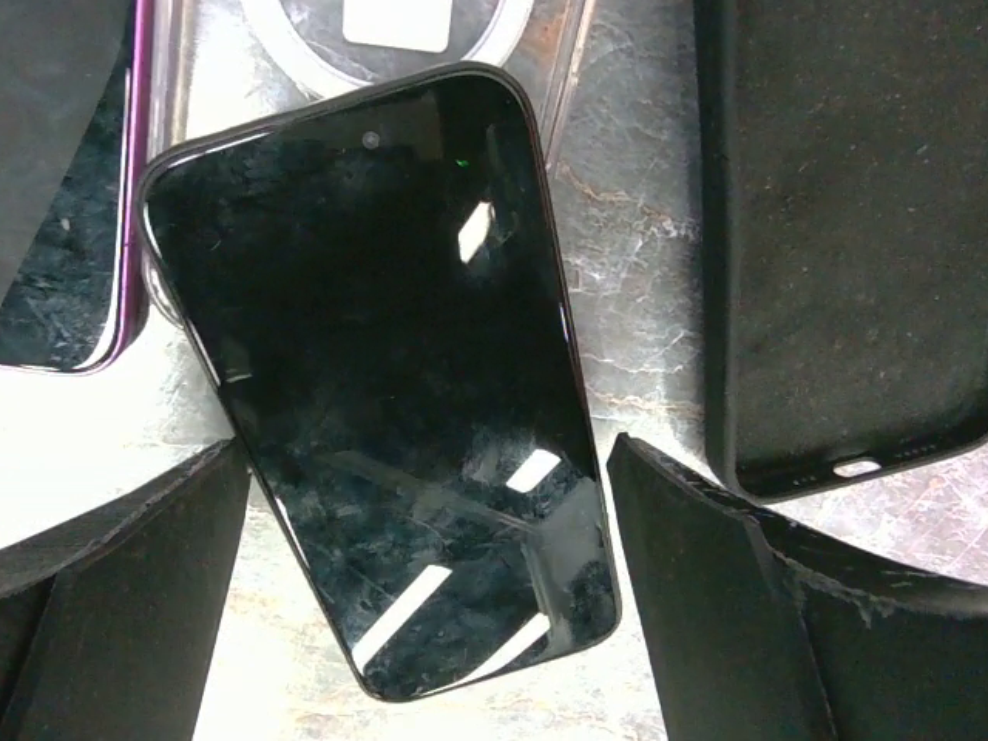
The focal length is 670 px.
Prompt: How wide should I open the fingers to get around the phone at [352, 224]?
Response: ~72 millimeters

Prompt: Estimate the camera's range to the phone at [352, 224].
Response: ~124 millimeters

